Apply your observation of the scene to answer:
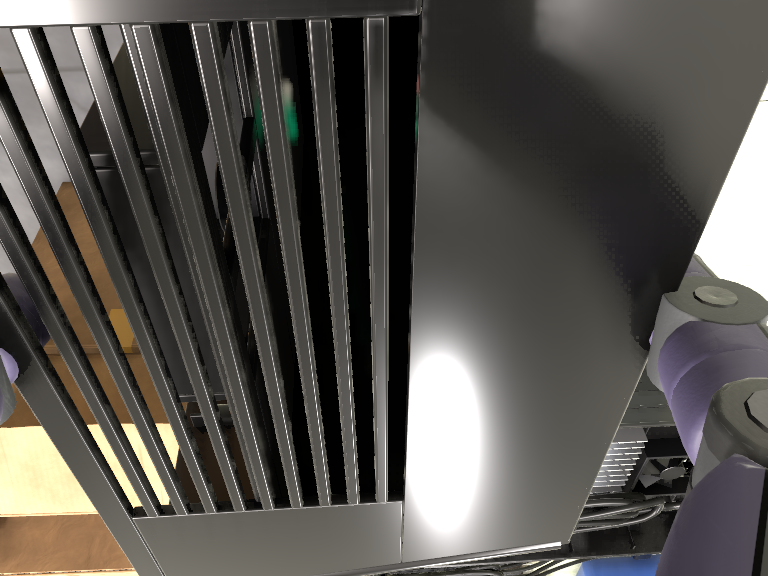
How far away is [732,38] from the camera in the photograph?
0.084 m

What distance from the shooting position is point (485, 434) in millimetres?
145

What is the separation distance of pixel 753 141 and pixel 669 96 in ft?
1.420

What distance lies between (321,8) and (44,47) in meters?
0.034

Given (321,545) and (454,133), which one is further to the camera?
(321,545)

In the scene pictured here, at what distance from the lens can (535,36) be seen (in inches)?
3.23

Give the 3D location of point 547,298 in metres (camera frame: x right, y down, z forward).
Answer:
(0.029, 0.002, 0.116)

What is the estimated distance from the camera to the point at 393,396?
231 millimetres

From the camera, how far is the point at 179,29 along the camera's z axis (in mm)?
99

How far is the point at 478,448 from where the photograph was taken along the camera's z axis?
0.149 meters

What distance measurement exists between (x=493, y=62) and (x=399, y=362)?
0.167m

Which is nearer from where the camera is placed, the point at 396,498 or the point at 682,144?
the point at 682,144

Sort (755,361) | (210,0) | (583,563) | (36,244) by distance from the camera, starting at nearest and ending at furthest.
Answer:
(210,0), (755,361), (583,563), (36,244)

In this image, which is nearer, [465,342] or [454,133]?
[454,133]

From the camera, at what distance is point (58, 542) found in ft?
3.214

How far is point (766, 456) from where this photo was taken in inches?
3.12

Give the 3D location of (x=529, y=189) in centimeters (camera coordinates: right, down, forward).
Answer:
(2.2, -1.5, 9.9)

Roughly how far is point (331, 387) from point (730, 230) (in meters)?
0.408

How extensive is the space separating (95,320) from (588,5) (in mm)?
90

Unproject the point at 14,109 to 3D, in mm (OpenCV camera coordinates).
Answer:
(-48, -23, 86)

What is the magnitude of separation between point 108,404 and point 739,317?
4.63 inches

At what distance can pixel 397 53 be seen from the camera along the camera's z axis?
1.098 ft

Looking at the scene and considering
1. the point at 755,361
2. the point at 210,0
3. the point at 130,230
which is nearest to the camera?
the point at 210,0
